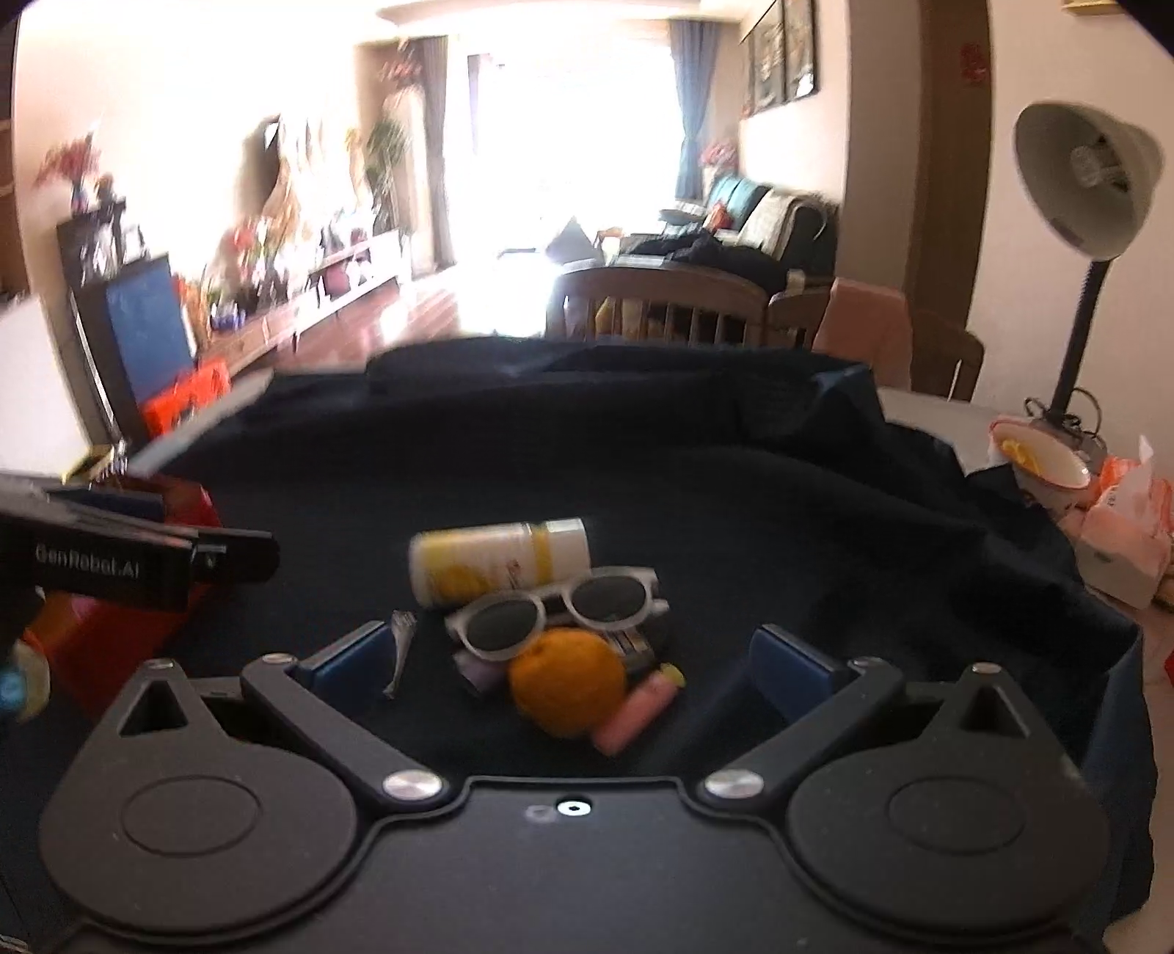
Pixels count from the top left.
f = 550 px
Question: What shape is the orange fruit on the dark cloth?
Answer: Round, like a ball

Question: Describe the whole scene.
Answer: A black gripper is held over a table covered with a dark cloth, where a few small items lie in a group between its jaws. Behind the table are wooden chairs and a living room with a sofa, curtains and a very bright window. A lamp stands to the right, and part of another device marked GenRobot.AI shows on the left.

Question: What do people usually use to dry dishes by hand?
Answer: A tea towel

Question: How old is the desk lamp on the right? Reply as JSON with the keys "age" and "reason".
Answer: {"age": null, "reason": "The lamp's age can't be told from a photo."}

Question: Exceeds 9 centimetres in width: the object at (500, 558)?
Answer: No.

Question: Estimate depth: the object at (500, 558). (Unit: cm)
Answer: 31.7 centimetres.

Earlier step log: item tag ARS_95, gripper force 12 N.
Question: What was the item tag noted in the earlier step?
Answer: ARS_95

